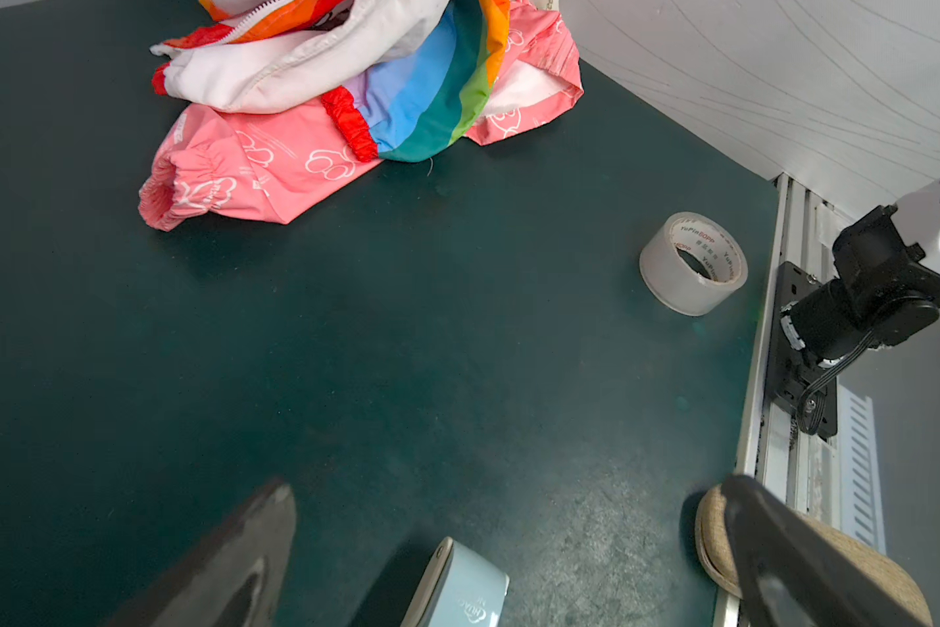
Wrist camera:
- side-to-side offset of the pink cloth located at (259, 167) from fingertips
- left by 17.8 cm
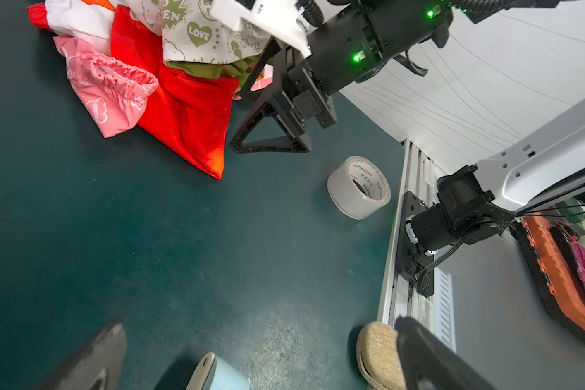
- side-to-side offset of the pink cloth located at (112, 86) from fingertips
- left by 15.0 cm
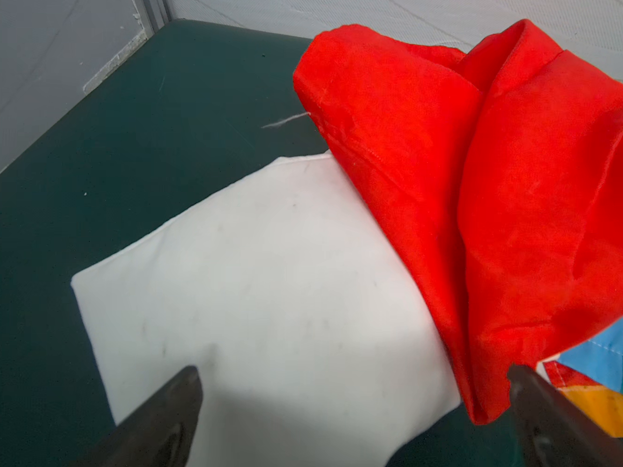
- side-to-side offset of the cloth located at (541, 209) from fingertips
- right by 7.4 cm
